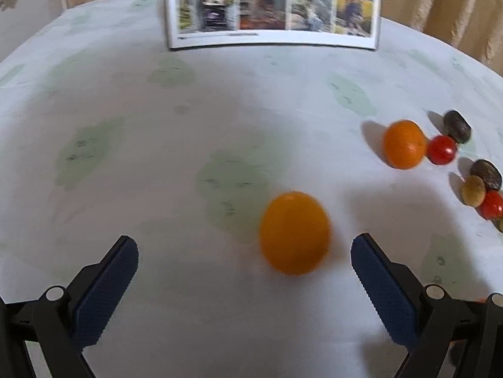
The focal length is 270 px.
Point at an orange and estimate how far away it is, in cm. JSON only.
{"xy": [295, 226], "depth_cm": 12.3}
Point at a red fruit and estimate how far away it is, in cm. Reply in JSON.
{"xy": [441, 151], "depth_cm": 18.8}
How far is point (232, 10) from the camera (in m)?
0.275
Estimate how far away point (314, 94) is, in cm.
24.6
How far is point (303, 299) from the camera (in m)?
0.127
